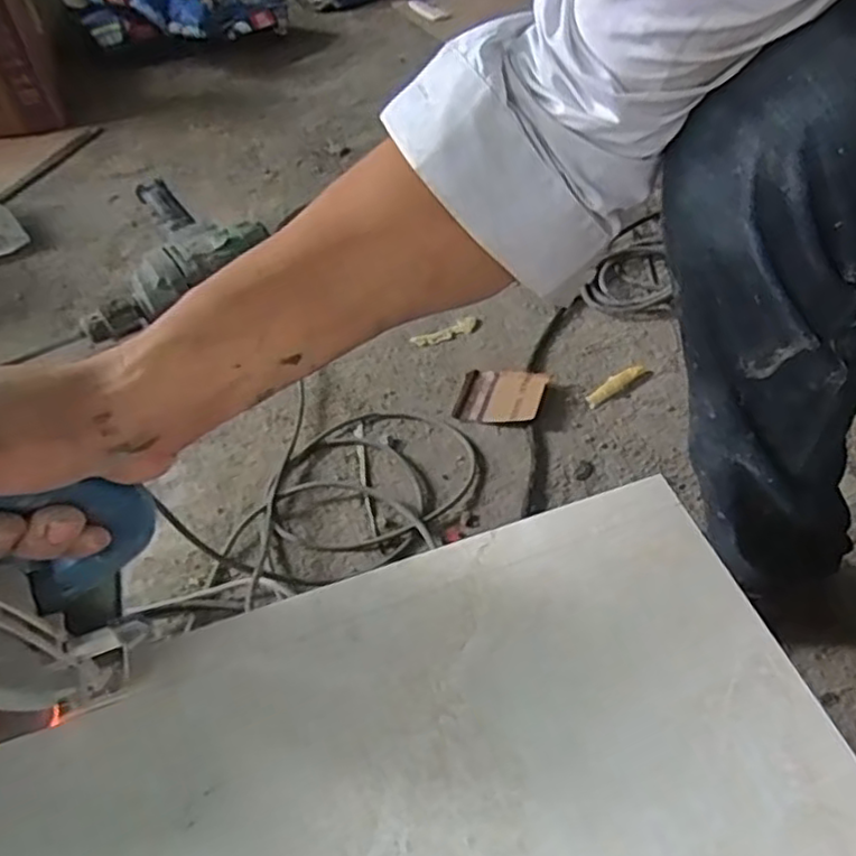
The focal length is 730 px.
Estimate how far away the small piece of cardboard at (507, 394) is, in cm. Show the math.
Endpoints: (458, 396), (542, 399)
Real size ≈ 10.8 cm
Apparent size = √((542 − 458)² + (399 − 396)²) = 84 px
Depth = focal length × real size / apparent size = 730 × 10.8 / 84 = 93.9 cm
